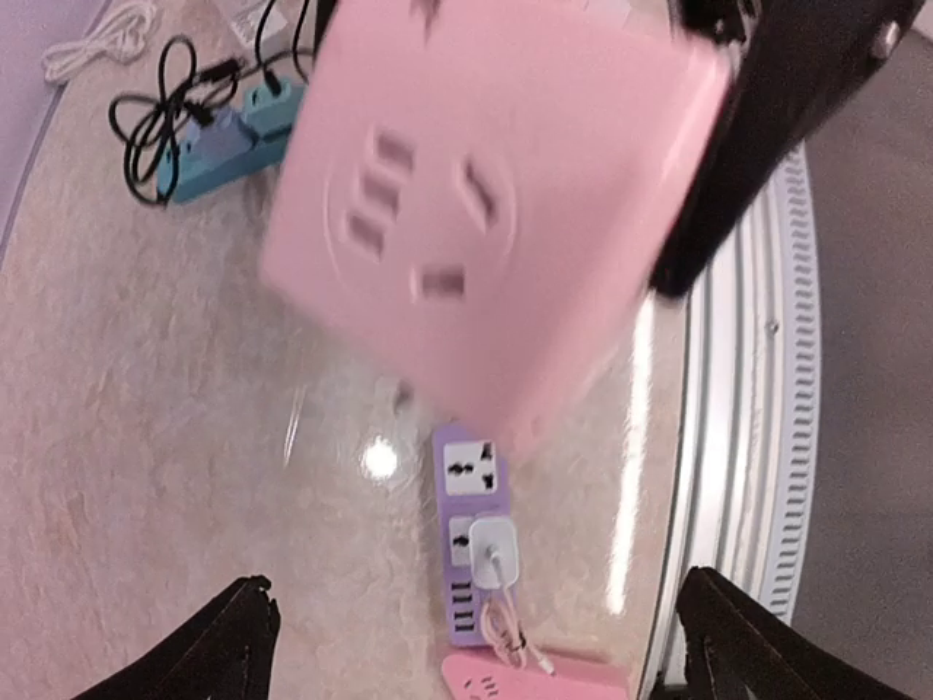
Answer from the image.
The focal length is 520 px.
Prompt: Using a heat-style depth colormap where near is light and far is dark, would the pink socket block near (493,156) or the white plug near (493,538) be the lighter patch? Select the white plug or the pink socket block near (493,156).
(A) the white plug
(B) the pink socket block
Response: (B)

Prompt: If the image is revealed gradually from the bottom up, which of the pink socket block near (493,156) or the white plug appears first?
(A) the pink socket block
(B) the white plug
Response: (B)

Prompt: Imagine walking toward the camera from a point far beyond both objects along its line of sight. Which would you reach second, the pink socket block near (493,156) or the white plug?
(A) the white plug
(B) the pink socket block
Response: (B)

